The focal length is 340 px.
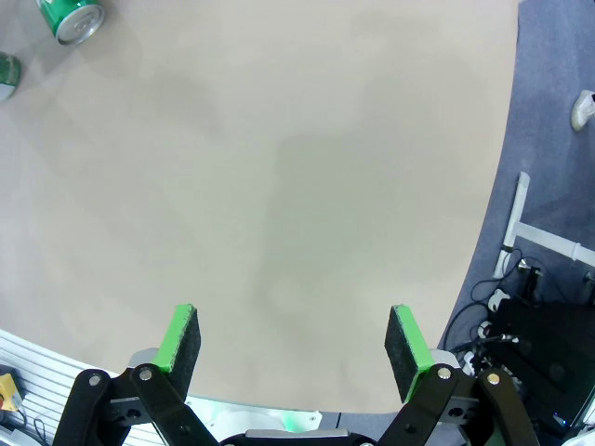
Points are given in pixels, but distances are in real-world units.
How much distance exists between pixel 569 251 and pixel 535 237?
8.38 inches

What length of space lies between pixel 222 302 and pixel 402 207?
0.203 meters

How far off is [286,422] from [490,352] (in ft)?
4.040

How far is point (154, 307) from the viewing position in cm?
31.6

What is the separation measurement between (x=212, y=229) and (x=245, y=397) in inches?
7.91

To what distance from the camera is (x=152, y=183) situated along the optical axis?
0.950 feet

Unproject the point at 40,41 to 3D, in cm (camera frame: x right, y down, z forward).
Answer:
(-27.5, -20.0, 23.6)

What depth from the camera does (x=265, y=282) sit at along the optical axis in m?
0.324

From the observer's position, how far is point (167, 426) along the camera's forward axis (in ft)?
0.214

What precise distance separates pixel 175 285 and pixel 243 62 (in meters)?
0.222

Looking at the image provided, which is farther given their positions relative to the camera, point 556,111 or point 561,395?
point 556,111

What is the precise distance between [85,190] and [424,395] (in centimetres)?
32.7

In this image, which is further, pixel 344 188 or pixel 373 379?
pixel 373 379

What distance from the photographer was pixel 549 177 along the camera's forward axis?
1.343 m

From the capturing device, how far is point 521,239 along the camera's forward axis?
1.375m

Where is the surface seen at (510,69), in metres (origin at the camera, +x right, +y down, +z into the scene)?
(0.250, -0.189, 0.307)

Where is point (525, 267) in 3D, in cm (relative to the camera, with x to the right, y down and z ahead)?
(111.9, 18.7, 138.4)

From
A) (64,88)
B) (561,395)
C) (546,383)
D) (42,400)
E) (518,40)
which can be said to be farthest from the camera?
(518,40)

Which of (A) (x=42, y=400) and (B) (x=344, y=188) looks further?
(A) (x=42, y=400)

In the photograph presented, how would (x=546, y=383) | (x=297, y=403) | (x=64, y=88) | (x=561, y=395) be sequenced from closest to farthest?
(x=64, y=88), (x=297, y=403), (x=561, y=395), (x=546, y=383)

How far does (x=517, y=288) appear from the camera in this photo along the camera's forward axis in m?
1.437

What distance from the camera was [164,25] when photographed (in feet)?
0.842

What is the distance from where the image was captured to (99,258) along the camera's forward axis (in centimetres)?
29.7
